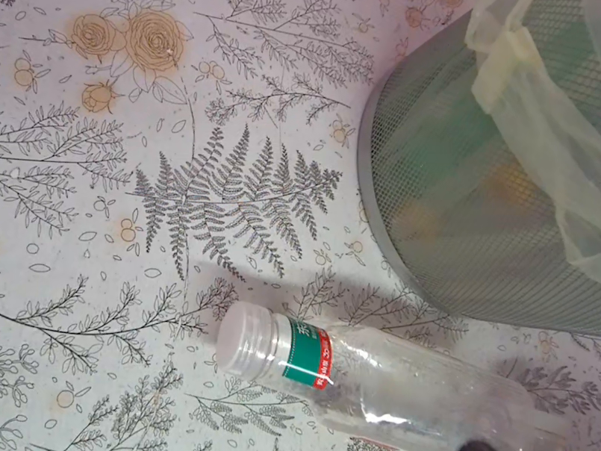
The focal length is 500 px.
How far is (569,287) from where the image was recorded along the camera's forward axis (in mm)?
289

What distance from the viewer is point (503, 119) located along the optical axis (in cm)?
26.4

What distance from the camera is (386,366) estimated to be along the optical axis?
0.308 meters

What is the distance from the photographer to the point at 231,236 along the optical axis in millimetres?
331

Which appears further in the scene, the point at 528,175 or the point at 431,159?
the point at 431,159

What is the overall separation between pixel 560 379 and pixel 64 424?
393 millimetres

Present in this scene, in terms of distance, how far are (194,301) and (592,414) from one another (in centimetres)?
36.4

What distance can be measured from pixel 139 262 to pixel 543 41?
23.5 cm

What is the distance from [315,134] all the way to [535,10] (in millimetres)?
167

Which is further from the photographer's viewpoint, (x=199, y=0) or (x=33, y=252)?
(x=199, y=0)

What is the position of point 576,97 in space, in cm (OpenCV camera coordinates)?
(11.0, -5.0, 22.3)

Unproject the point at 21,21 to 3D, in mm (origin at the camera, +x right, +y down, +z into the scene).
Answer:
(-170, -116, 273)

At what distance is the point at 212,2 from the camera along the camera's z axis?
0.340 m

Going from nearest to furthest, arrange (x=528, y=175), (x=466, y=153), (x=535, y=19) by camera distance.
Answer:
(x=535, y=19)
(x=528, y=175)
(x=466, y=153)

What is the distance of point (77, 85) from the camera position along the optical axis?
287 millimetres

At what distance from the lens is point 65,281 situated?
0.276 meters

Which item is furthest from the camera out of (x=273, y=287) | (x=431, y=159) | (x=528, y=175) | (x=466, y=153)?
(x=273, y=287)

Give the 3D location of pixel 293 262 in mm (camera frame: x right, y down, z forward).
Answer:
(-8, 23, 353)

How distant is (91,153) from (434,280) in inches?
9.54

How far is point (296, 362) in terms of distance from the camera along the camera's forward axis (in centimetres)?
29.3

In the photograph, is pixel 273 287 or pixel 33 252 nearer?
pixel 33 252

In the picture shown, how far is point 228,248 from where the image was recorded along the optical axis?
329 millimetres

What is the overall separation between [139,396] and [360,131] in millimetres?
233
